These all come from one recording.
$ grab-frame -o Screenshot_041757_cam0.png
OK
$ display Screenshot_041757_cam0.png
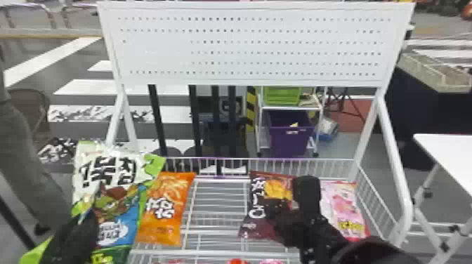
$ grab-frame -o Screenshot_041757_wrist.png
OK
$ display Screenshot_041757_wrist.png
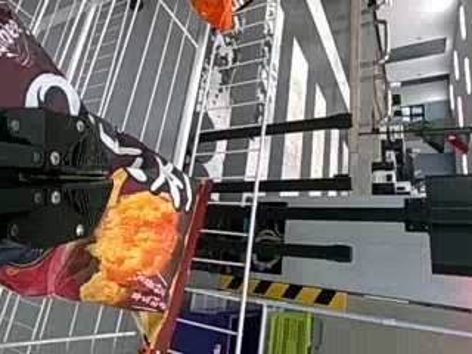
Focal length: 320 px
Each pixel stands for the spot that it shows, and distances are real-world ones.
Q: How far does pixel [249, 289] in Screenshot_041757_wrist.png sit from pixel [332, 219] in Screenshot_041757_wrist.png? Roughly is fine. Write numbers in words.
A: one hundred four centimetres
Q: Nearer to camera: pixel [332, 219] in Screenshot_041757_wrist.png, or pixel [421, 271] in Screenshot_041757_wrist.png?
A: pixel [332, 219] in Screenshot_041757_wrist.png
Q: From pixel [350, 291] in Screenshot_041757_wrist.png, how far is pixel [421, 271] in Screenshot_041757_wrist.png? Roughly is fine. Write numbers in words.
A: thirty-six centimetres
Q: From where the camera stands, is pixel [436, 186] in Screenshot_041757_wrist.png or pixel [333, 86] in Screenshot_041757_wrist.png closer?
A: pixel [436, 186] in Screenshot_041757_wrist.png
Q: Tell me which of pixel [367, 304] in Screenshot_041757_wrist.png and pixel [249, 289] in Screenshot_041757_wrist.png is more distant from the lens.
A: pixel [249, 289] in Screenshot_041757_wrist.png
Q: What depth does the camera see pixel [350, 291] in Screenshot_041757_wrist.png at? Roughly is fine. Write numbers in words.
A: one hundred seventy-eight centimetres
